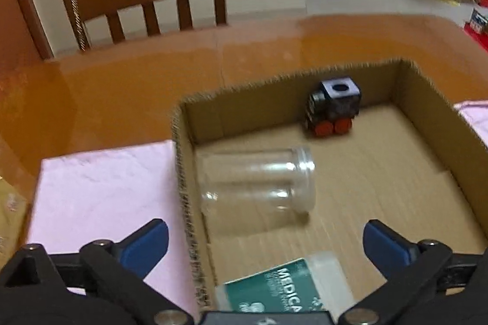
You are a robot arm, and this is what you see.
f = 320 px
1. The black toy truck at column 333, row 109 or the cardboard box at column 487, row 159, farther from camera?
the black toy truck
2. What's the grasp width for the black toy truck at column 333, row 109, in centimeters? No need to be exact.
5 cm
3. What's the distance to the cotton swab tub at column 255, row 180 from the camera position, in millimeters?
250 mm
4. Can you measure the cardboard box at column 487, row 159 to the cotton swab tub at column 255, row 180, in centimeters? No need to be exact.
20 cm
